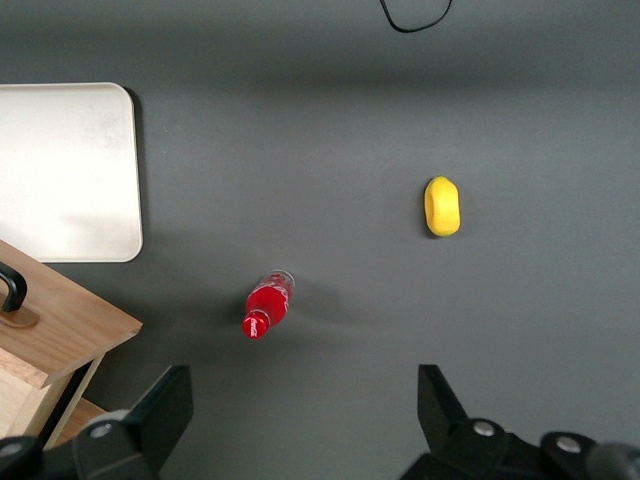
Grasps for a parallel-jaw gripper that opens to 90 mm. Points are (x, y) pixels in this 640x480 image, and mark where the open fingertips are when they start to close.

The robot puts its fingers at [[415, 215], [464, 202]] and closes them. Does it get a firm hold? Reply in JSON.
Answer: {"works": true}

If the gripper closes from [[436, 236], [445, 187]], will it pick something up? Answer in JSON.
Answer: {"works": false, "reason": "finger_hits_object"}

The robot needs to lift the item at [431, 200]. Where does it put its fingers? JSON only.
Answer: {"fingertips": [[419, 208], [461, 204]]}

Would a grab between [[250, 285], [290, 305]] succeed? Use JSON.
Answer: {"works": false, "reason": "misses"}

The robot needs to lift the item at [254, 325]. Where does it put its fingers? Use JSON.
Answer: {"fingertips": [[241, 307], [278, 328]]}

